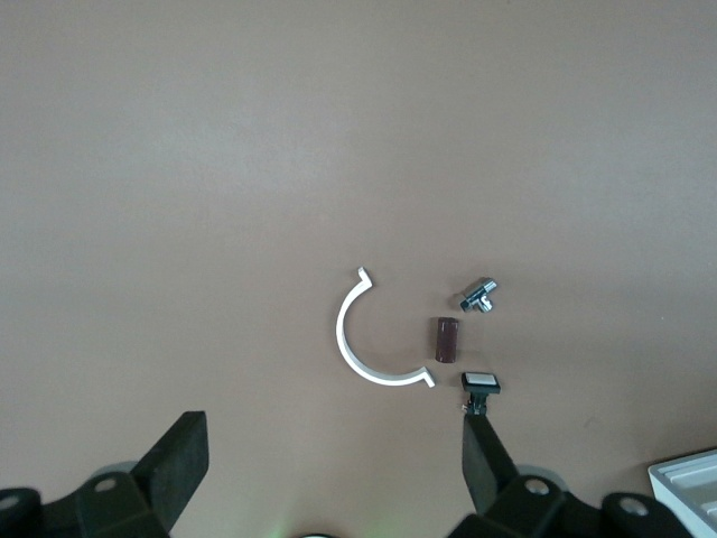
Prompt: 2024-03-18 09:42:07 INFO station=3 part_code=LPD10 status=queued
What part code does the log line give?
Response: LPD10

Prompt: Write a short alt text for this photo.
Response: Black gripper fingers near a few small parts scattered on a plain beige-grey surface.

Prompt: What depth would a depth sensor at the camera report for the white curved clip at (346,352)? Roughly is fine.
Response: About 63cm

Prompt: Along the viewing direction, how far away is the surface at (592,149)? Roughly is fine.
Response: About 59cm

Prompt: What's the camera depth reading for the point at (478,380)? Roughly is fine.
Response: About 62cm

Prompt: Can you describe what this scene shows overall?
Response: A plain beige-grey surface holds a few small items, including a white curved piece, a dark brown cylinder and a shiny metal fitting. Black gripper fingers reach in from the bottom edge, with a small black part that has a pale top near the tip of the right one. Part of a pale tray shows at the lower right.

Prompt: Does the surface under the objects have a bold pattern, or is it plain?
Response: It is plain, with no bold pattern.

